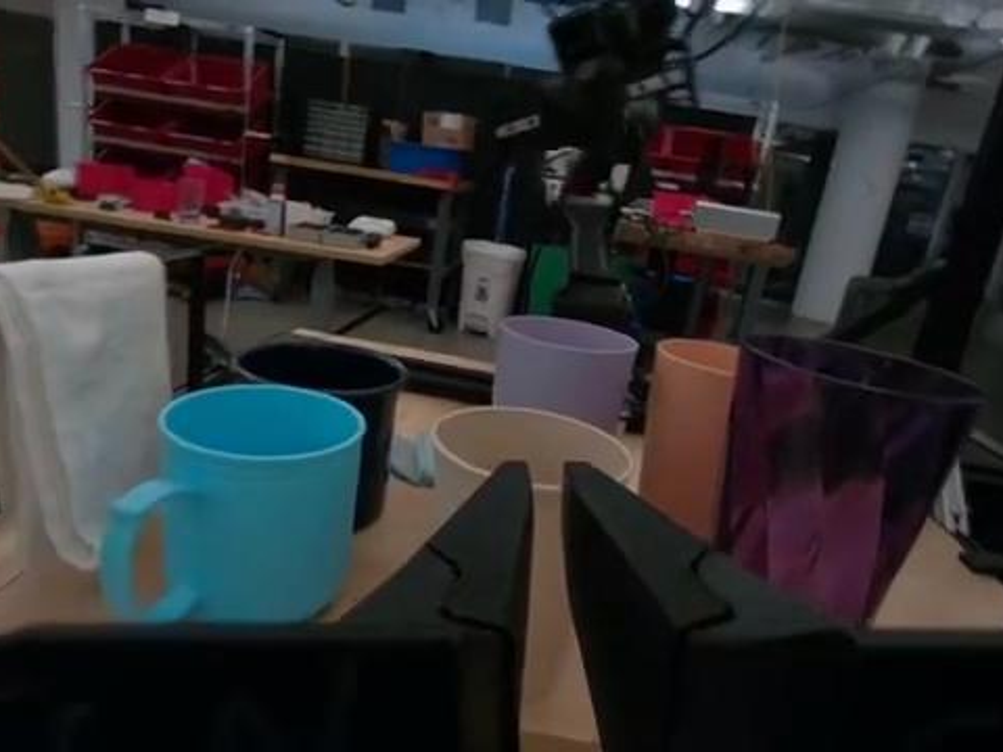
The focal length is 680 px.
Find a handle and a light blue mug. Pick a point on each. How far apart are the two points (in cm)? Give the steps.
Handle: at (159, 491), depth ~ 25.3 cm
Light blue mug: at (251, 498), depth ~ 26.8 cm
Gap across the image ~ 3.0 cm
Depth gap = 26.8 - 25.3 = 1.5 cm
Straight-line distance = sqrt(gap across the image**2 + depth gap**2) = sqrt(3.0**2 + 1.5**2) = 3.4 cm
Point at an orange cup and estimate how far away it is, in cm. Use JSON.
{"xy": [692, 379], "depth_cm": 35.9}
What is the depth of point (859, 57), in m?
5.00
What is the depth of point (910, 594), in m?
0.52
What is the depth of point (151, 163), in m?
5.33
